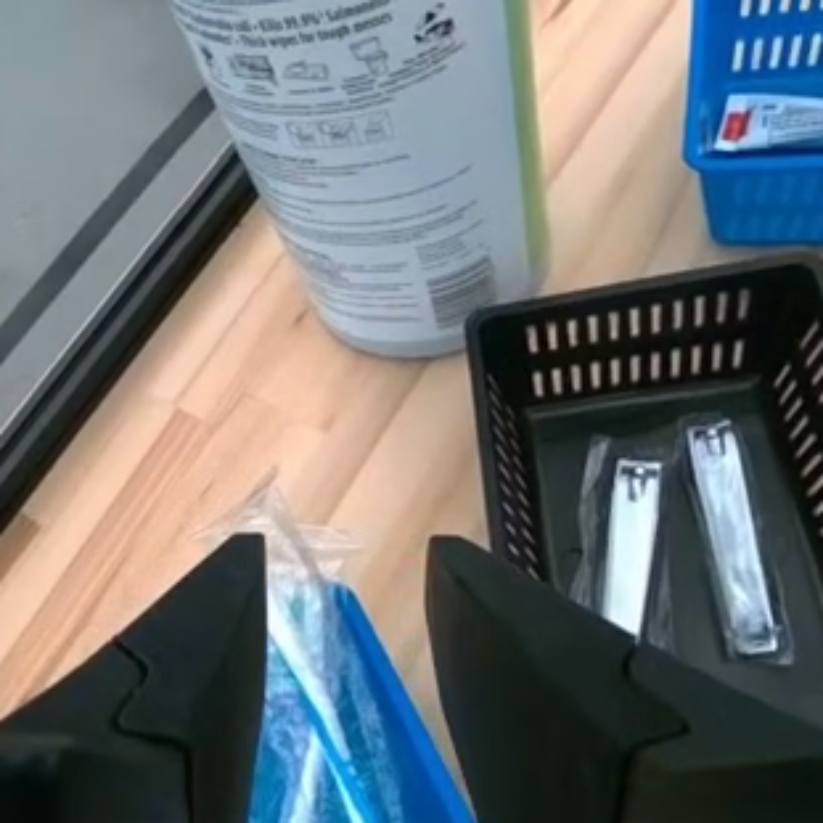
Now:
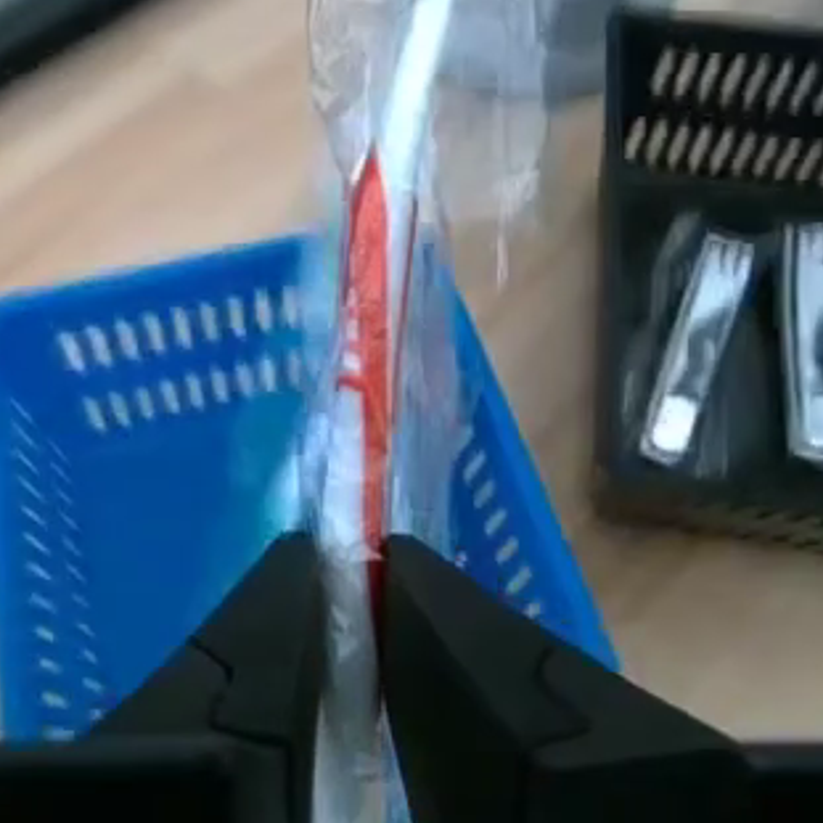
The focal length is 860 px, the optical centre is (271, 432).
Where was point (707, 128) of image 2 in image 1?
[595, 361]
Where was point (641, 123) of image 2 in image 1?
[537, 371]
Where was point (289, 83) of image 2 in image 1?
[253, 397]
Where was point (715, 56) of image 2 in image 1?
[571, 321]
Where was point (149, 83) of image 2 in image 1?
[146, 430]
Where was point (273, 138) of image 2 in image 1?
[250, 454]
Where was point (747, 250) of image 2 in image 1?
[654, 468]
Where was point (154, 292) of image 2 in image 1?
hidden
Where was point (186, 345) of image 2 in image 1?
hidden
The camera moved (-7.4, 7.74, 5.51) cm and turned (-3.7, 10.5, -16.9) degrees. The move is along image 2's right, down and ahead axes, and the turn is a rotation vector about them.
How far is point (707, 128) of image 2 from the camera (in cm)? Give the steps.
Match in image 1: (595, 361)
Lens distortion: small
Corrected for the turn = (595, 361) rotated by (3.7, -10.5, 16.9) degrees = (442, 381)
Disparity in x = 442 - 707 = -265 px
Pixels from centre = 442 - 271 = 171 px
Depth = (focal length * move right - pixels from centre * move ahead) / disparity = (860 * (-7.4) - 171 * 5.51) / (-265) = (-6364 - 942.21) / (-265) = -7306.21 / (-265) = 27.6 cm
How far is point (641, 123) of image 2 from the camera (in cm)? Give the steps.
Match in image 1: (537, 371)
Lens distortion: small
Corrected for the turn = (537, 371) rotated by (3.7, -10.5, 16.9) degrees = (388, 374)
Disparity in x = 388 - 641 = -253 px
Pixels from centre = 388 - 271 = 117 px
Depth = (focal length * move right - pixels from centre * move ahead) / disparity = (860 * (-7.4) - 117 * 5.51) / (-253) = (-6364 - 644.67) / (-253) = -7008.67 / (-253) = 27.7 cm
